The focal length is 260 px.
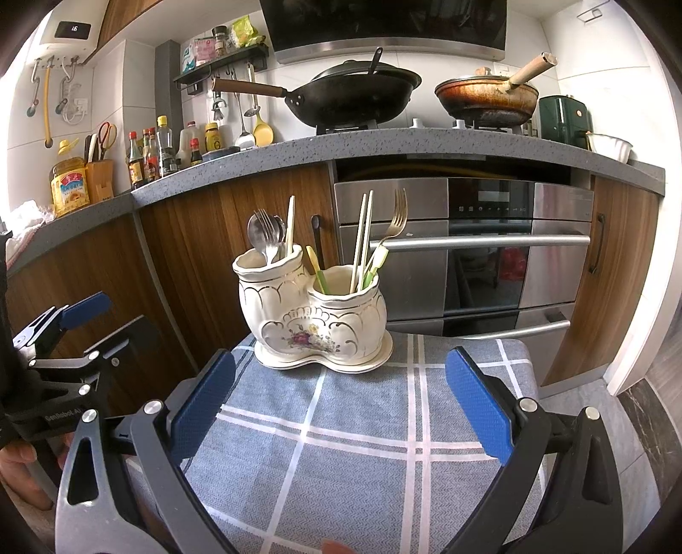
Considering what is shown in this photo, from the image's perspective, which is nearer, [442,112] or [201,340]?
[201,340]

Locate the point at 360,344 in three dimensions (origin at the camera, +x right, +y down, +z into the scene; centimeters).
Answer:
(2.5, 7.0, 28.0)

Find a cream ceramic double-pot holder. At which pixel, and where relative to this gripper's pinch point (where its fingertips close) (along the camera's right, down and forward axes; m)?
(313, 318), offset (-0.027, 0.005, 0.152)

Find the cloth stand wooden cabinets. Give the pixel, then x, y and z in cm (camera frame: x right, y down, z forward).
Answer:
(221, 238), at (-23.6, -8.2, 49.1)

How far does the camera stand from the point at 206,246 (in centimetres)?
50.1

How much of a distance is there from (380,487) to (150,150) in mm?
1068

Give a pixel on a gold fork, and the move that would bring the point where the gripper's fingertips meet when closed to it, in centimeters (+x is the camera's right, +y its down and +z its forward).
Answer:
(394,226), offset (6.6, -10.0, 17.2)

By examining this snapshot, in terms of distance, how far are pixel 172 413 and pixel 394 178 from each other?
43.5 centimetres

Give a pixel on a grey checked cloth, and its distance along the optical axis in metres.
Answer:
(362, 439), 0.230 metres

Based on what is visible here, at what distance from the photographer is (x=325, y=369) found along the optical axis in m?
0.33

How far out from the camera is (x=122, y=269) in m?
0.44

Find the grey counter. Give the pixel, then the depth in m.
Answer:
[383,147], 0.366 m

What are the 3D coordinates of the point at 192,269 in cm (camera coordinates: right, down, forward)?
(-32.9, -2.3, 52.9)

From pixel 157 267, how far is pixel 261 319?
44.8cm

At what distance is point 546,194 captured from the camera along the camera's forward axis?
0.38 metres

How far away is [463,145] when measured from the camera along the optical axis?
346 millimetres

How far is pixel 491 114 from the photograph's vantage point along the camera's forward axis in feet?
1.62

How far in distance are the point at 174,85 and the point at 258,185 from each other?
92.5 centimetres

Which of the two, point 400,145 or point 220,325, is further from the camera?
point 220,325

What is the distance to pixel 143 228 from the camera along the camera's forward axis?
49.4 cm

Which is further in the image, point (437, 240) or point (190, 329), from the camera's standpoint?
point (190, 329)

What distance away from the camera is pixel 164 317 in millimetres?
579
